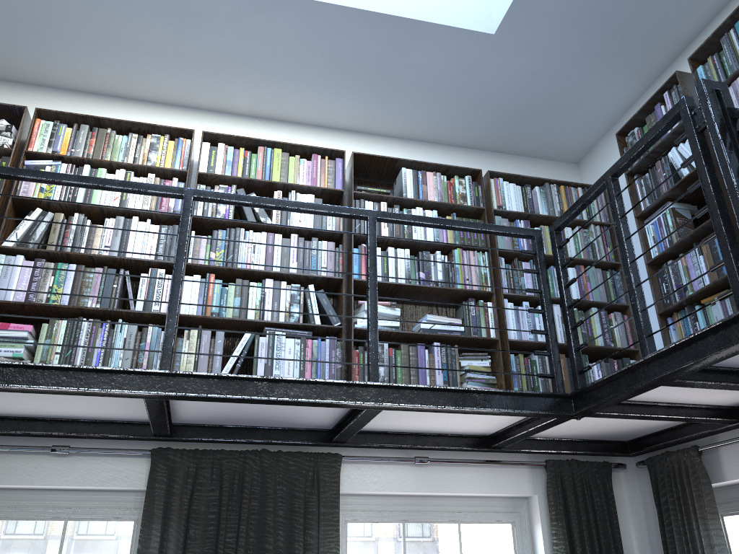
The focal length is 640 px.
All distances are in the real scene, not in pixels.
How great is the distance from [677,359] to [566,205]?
6.85 feet

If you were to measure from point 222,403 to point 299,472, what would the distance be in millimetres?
633

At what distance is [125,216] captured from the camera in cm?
346

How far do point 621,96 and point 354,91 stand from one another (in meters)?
1.70

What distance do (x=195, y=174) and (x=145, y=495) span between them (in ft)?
6.10

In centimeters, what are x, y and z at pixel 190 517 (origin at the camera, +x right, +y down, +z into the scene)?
(-84, 124, 298)

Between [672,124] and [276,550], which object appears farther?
[276,550]

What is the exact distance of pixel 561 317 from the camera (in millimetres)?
3806

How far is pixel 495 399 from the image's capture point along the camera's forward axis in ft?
9.00

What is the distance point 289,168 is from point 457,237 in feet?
3.57

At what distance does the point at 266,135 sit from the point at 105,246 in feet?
4.35

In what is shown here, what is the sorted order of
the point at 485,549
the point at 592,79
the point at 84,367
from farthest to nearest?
the point at 592,79 → the point at 485,549 → the point at 84,367

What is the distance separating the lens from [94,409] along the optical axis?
115 inches

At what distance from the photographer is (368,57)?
375cm

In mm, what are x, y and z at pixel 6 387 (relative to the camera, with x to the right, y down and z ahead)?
(-1293, 486, 2280)

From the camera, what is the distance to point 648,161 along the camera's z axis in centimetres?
355

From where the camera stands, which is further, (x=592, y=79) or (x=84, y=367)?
(x=592, y=79)

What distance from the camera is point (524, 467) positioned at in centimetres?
361

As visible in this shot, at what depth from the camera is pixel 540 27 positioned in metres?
3.56

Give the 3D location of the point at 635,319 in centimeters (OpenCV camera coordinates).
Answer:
(102, 26, 245)

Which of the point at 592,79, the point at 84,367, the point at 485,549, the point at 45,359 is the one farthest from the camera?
the point at 592,79

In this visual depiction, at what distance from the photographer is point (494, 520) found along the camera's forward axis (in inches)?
140

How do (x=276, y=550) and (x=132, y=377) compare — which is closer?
(x=132, y=377)
